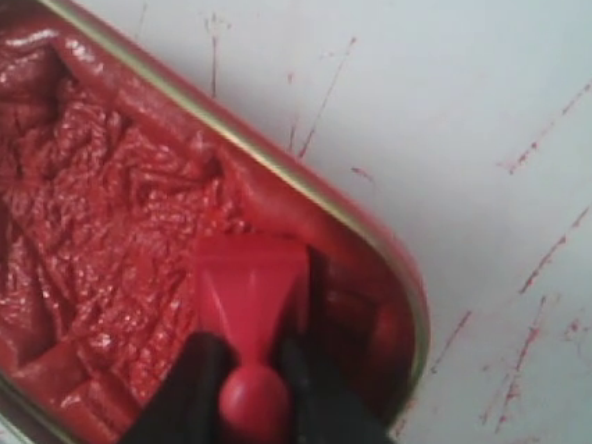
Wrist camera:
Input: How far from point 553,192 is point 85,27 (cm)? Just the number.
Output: 12
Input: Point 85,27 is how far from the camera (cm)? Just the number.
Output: 15
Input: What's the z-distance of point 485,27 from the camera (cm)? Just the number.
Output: 17
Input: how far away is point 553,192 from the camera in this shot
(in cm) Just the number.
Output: 18
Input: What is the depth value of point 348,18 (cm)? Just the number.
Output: 17
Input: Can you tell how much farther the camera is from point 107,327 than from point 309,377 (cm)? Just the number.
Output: 5
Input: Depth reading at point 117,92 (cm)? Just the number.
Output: 15
